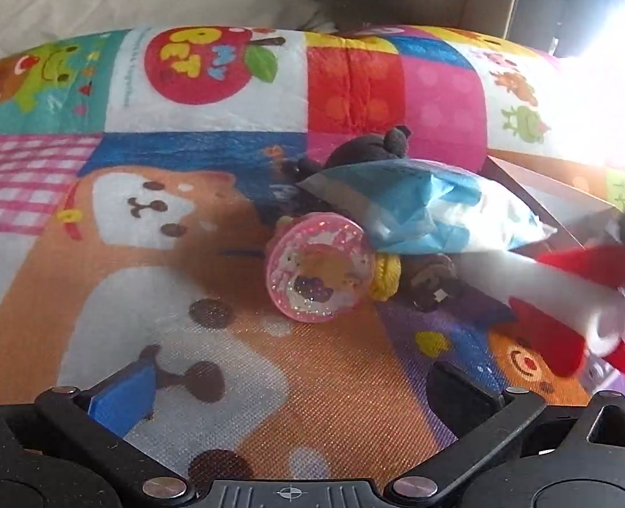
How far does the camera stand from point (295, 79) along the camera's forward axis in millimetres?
387

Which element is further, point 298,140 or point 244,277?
point 298,140

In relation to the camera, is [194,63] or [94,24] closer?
[194,63]

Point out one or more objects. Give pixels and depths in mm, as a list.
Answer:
- pink round toy (317, 272): 200 mm

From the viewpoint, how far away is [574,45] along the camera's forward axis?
124.2cm

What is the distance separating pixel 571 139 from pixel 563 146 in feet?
0.078

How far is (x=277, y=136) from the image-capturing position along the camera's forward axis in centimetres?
39.1

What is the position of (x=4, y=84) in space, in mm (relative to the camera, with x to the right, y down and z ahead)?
(-330, -187, 345)

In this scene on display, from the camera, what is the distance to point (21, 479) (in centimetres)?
5.1

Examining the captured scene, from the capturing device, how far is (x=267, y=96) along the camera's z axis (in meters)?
0.385

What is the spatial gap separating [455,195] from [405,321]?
7.5cm

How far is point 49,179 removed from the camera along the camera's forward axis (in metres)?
0.267

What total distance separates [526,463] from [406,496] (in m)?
0.024

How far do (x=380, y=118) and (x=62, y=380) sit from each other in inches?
14.17

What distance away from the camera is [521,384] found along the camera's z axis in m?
0.211

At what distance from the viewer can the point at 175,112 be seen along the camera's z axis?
14.76 inches

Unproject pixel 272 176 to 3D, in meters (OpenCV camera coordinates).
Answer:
(-0.034, -0.067, 0.362)

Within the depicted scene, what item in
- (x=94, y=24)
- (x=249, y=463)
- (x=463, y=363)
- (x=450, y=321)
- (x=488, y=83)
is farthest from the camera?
(x=94, y=24)
